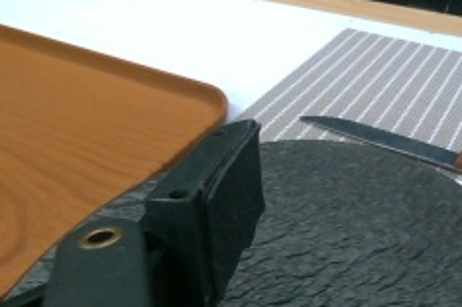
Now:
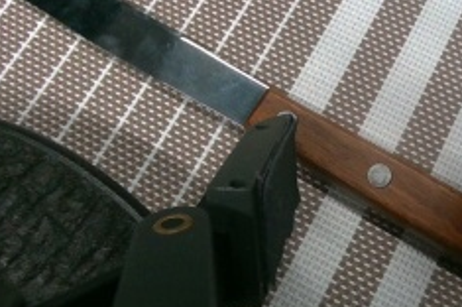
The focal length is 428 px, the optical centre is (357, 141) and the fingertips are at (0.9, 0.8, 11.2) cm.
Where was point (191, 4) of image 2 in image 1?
[412, 129]
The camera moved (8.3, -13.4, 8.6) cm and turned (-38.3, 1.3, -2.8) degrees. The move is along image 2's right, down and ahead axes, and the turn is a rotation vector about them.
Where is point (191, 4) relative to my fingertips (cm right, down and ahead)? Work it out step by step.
Match in image 1: (412, 129)
Lens distortion: small
With the camera's turn undone = (412, 129) rotated by (38.3, -1.3, 2.8) degrees = (426, -212)
Parallax in x = 426 - 191 = 235 px
Pixels from centre = 426 - 357 = 69 px
Depth = (focal length · move right - pixels from centre · move ahead) / parallax = (428 · 8.3 - 69 · 8.6) / 235 = (3552.4 - 593.4) / 235 = 2959 / 235 = 12.6 cm
Right of the camera = (x - centre x) · depth / focal length = (191 - 357) · 12.6 / 428 = -4.9 cm
Down from the camera = (y - centre y) · depth / focal length = (4 - 141) · 12.6 / 428 = -4.0 cm
Offset = (right, down, depth) - fingertips = (-4.9, -4.0, 12.6) - (0.9, 0.8, 11.2) = (-5.8, -4.8, 1.4) cm
Would closing now pinch that exact spot? no
